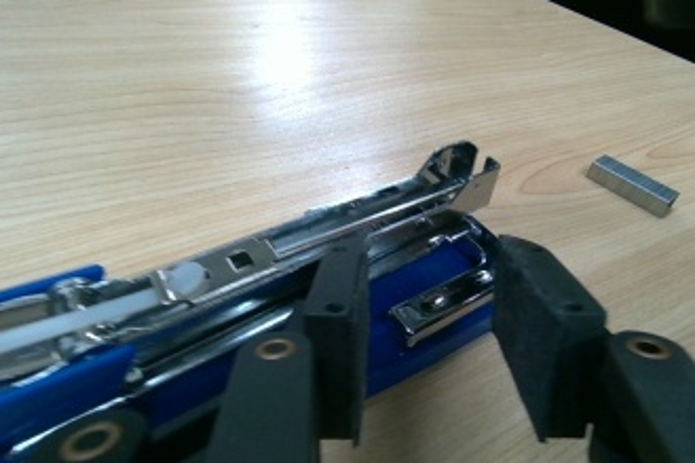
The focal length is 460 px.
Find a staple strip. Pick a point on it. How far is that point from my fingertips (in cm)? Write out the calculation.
Where the fingertips would meet: pixel (423, 279), depth ≈ 11.4 cm
Staple strip: pixel (632, 184), depth ≈ 19.3 cm
Ahead = object depth - fingertip depth = 19.3 - 11.4 = 7.9 cm
Right of the fingertips ≈ 9.5 cm
Down from the fingertips ≈ -3.5 cm
Total distance = √(ahead² + right² + down²) = √(7.9² + 9.5² + (-3.5)²) = 12.8 cm
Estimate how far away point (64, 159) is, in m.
0.171
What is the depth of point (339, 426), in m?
0.071
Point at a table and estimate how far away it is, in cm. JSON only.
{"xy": [286, 60], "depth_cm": 26.7}
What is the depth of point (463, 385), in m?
0.120
